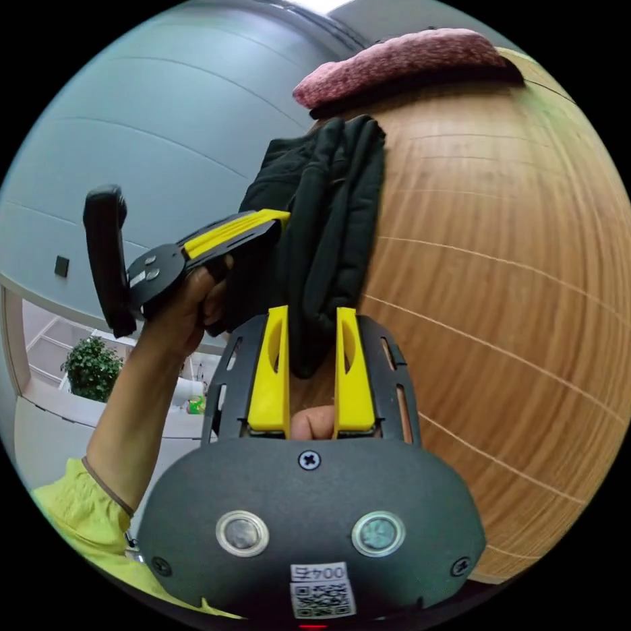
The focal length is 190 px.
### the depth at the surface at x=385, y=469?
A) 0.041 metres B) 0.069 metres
A

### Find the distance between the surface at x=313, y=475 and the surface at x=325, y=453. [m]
0.008 metres

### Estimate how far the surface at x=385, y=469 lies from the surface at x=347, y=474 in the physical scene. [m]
0.011 metres

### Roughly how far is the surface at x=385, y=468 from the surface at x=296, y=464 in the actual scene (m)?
0.026 metres

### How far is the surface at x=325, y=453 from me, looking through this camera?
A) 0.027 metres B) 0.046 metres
B

